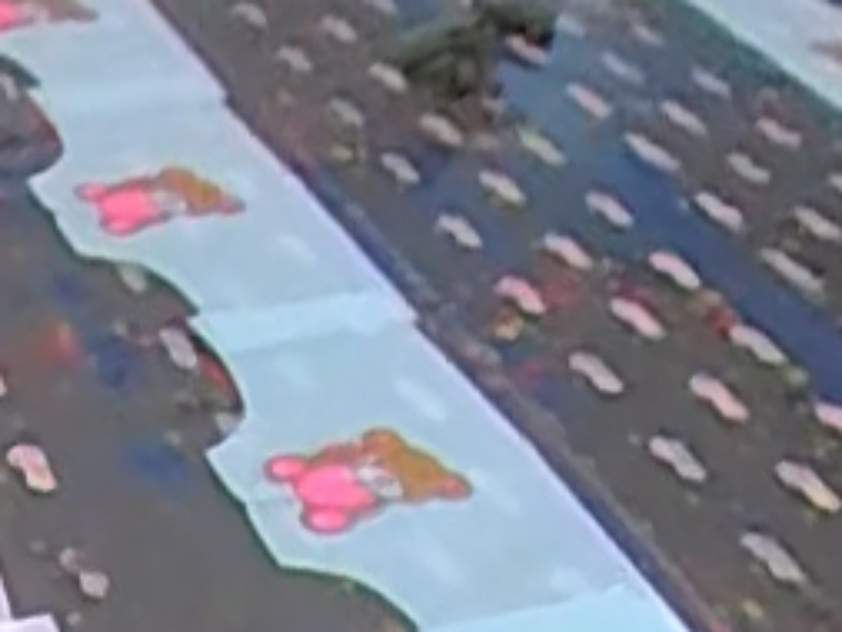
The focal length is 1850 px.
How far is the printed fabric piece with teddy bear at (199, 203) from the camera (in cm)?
106.0
